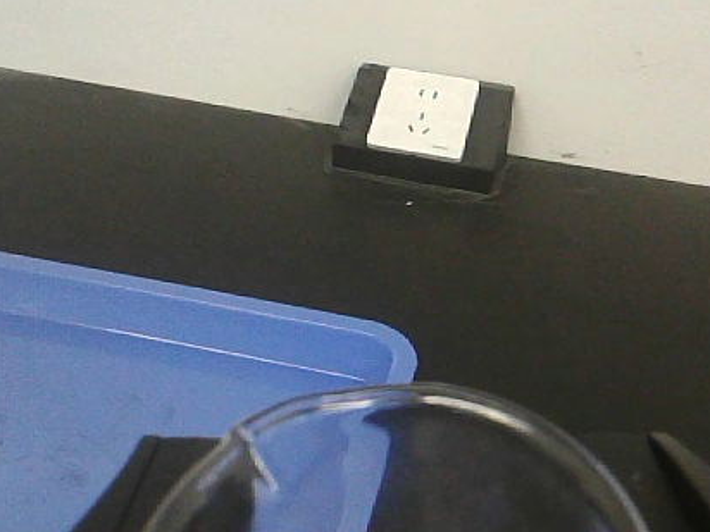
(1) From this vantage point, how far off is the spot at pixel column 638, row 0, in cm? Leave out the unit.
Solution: 70.4
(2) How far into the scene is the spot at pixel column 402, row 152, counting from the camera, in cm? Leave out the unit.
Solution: 74.1
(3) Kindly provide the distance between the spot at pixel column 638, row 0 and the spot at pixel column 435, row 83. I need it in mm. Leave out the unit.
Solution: 185
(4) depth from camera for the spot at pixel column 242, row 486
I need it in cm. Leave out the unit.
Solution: 10.2
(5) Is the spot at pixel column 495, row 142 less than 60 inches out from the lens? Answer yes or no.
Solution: yes
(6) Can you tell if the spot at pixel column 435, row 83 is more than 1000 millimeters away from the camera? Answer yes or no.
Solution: no
